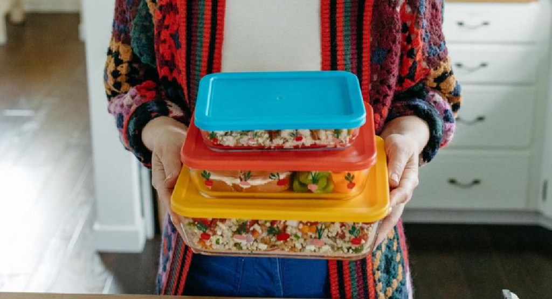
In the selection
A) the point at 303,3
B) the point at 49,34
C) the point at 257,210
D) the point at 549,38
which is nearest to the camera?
the point at 257,210

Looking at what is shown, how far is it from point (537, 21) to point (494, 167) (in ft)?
1.80

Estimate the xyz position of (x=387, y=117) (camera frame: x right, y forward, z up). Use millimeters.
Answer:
(144, 922, 42)

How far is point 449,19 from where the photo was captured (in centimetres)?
232

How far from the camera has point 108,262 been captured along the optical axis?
255 cm

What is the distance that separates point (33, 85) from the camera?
4.07 meters

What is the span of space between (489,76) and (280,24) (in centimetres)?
174

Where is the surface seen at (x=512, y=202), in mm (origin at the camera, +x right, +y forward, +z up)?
(868, 2617, -196)

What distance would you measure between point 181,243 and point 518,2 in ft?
5.72

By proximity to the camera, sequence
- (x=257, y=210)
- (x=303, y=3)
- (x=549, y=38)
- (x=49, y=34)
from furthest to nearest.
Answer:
1. (x=49, y=34)
2. (x=549, y=38)
3. (x=303, y=3)
4. (x=257, y=210)

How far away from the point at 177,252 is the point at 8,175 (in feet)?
7.93

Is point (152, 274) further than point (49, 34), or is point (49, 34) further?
point (49, 34)

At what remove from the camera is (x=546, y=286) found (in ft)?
7.55

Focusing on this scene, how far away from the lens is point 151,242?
265cm

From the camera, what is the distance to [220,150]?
2.30 feet

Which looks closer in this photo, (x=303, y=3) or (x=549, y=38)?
(x=303, y=3)

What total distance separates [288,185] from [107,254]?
79.2 inches

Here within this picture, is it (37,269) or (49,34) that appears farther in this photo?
(49,34)

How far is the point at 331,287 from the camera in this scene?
36.5 inches

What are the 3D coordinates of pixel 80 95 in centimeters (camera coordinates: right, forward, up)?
(-109, 397, 30)

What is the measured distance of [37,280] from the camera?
2.44 meters

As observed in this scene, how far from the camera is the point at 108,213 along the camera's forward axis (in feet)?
8.32

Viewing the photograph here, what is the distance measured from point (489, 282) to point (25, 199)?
73.0 inches
